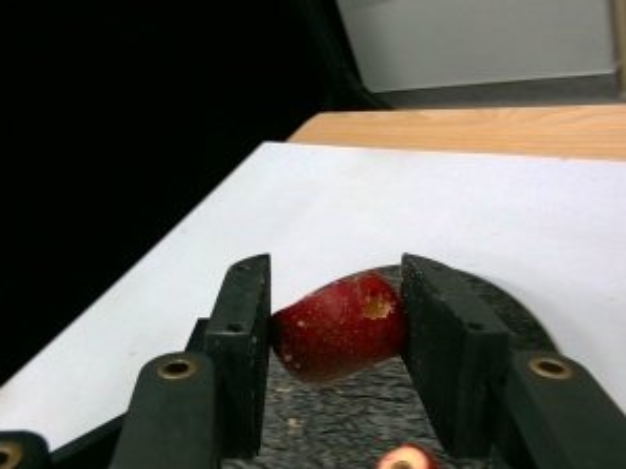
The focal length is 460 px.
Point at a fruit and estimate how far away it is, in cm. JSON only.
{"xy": [339, 331], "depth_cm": 9.3}
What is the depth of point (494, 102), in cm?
135.3
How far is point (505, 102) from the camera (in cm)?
133.0
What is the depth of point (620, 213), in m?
0.28
